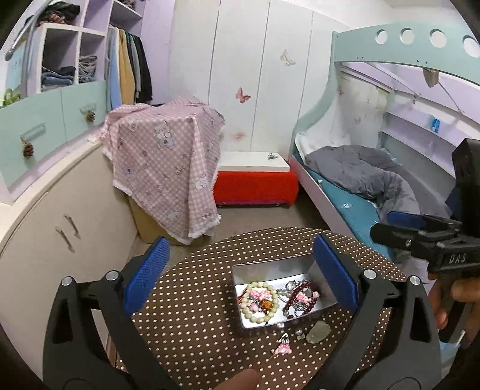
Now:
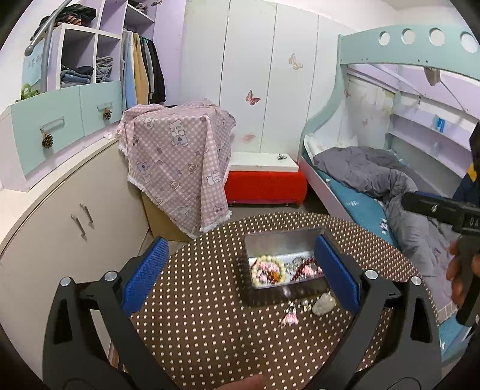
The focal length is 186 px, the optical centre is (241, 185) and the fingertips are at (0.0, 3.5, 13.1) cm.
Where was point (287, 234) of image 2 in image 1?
[277, 260]
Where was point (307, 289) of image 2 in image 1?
[301, 318]
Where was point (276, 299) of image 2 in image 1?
[268, 329]
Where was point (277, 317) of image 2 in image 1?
[270, 347]
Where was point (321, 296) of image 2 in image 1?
[315, 324]
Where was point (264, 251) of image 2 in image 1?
[255, 276]
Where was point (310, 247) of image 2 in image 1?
[304, 268]
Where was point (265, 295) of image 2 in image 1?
[257, 328]
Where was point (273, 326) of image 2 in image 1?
[265, 356]
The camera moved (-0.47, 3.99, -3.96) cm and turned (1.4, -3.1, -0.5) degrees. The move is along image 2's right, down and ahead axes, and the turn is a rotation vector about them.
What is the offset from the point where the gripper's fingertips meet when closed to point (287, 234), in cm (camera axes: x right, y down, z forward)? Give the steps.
Match in image 1: (277, 260)
Lens distortion: too large to triangulate
Depth ≈ 28.1 cm
Right of the camera ≈ 7.4 cm
Down from the camera ≈ 7.7 cm
From the fingertips = (right, down, depth) - fingertips = (7.4, 7.7, 28.1) - (0.0, 3.5, 13.1) = (7.4, 4.2, 15.0) cm
Is that point where the fingertips would close? no
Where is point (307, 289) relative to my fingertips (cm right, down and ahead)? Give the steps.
Match in image 1: (301, 318)
Lens distortion: too large to triangulate
Depth ≈ 21.5 cm
Right of the camera ≈ 9.2 cm
Down from the camera ≈ 14.4 cm
From the fingertips = (right, down, depth) - fingertips = (9.2, 14.4, 21.5) - (0.0, 3.5, 13.1) = (9.2, 10.9, 8.4) cm
Is that point where the fingertips would close? no
